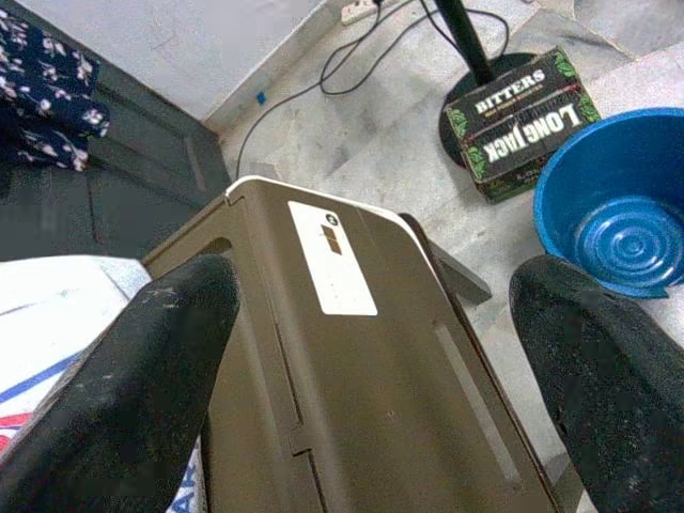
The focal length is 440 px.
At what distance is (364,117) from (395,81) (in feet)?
0.400

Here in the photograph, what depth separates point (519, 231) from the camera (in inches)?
35.35

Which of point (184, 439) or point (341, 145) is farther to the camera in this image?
point (341, 145)

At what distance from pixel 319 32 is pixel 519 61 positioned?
0.664 meters

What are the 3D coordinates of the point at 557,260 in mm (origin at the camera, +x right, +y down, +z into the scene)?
(46, 1, 94)

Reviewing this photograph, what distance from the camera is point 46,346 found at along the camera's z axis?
0.245m

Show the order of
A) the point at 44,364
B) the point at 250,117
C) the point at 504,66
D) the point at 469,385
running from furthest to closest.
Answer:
1. the point at 250,117
2. the point at 504,66
3. the point at 469,385
4. the point at 44,364

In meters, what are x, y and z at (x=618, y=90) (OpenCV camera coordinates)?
(0.545, -0.332, 0.864)

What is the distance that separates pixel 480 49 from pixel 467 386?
692mm

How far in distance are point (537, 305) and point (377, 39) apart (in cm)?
130.6

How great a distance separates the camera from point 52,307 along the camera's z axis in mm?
267

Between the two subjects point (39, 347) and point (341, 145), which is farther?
point (341, 145)

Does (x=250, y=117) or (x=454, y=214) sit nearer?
(x=454, y=214)

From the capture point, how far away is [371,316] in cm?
30.3

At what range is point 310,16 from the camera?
4.268 ft

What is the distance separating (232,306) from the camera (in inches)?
3.92

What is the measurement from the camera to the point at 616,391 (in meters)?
0.064

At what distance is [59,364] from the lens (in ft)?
0.787

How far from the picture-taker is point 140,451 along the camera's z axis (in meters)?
0.061

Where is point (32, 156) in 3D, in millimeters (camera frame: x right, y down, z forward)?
(-574, -184, 795)

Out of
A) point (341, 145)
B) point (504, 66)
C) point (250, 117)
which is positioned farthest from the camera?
point (250, 117)

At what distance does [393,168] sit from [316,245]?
0.826 m

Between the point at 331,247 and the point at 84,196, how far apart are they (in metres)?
0.752
